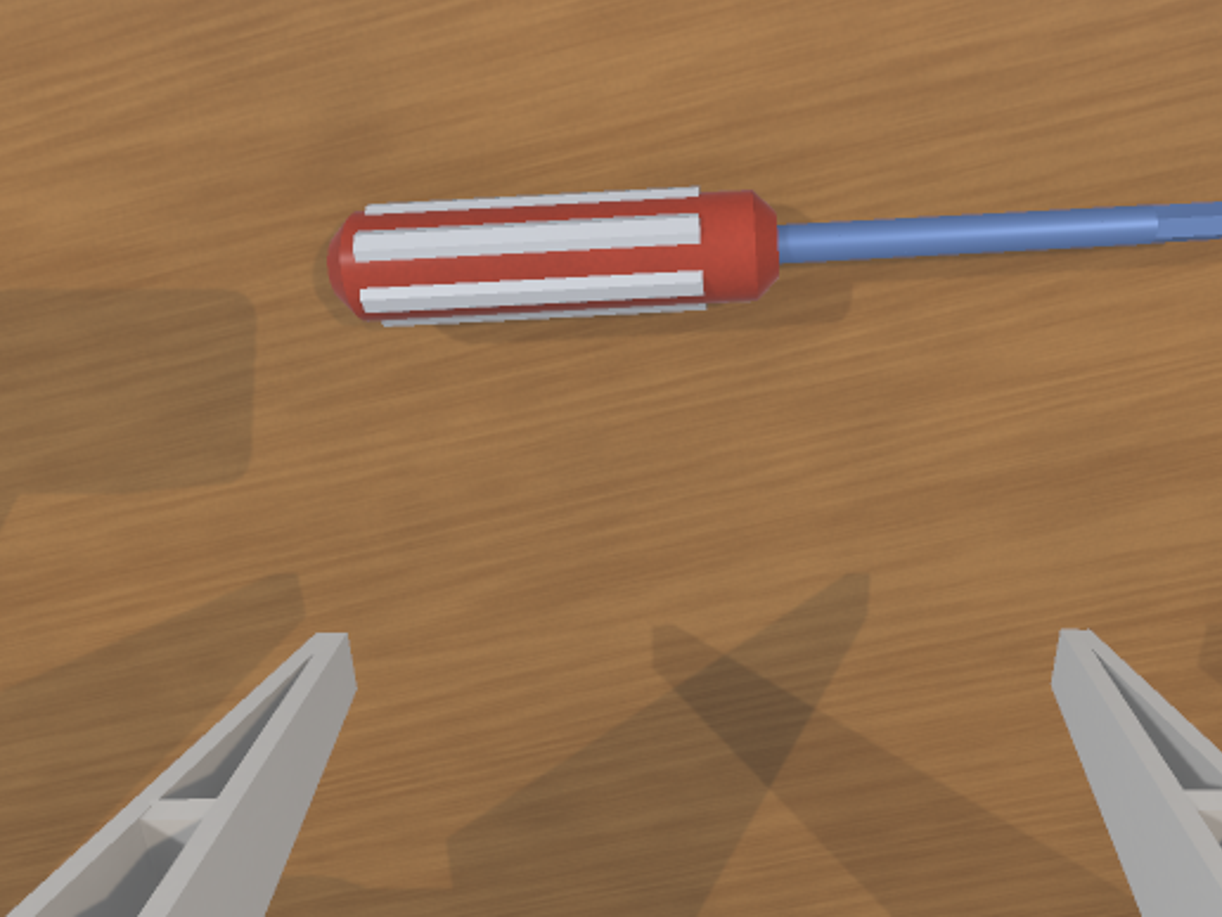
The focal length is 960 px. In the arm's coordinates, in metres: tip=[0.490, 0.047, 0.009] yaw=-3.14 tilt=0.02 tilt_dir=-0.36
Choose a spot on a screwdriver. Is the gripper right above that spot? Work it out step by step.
Screwdriver: pixel (666, 249)
Going straight down, the gripper lands at: (712, 488)
Offset right in the image ~ -0.006 m
Offset up in the image ~ 0.044 m
Image right, in the arm's axes = (cos(yaw), sin(yaw)) = (cos(-3.14), sin(-3.14)) = (-1.000, -0.002)
Image up, in the arm's axes = (-sin(yaw), cos(yaw)) = (0.002, -1.000)
Move = offset right * image right + offset up * image up = -0.006 * (-1.000, -0.002) + 0.044 * (0.002, -1.000) = (0.006, -0.044) m
Target = tip + move = (0.490, 0.047) + (0.006, -0.044) = (0.496, 0.003) m
Length of the move = sqrt(0.006**2 + (-0.044)**2) = 0.044 m
Lined up (within 0.02 m)? 0.044 >= 0.02, so no
